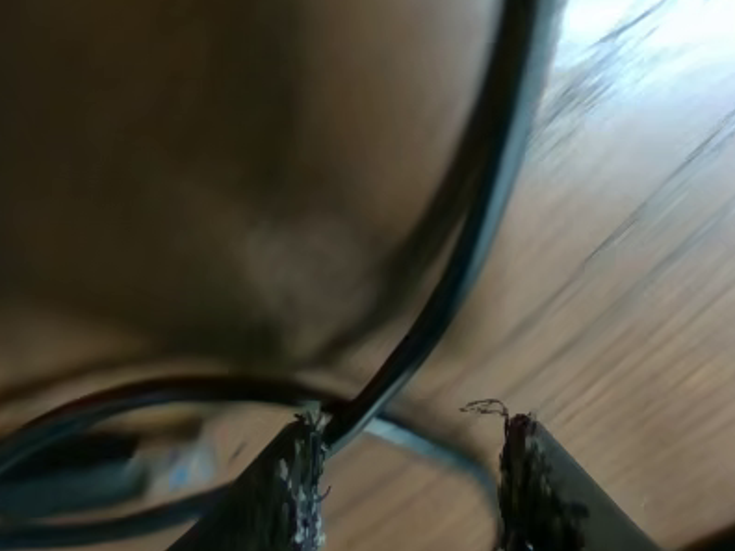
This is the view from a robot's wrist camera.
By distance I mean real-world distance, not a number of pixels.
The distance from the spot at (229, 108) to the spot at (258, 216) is 1.6 cm.
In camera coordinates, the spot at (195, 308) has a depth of 9.5 cm.
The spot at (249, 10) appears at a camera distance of 6.3 cm.
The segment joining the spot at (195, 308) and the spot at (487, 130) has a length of 5.2 cm.
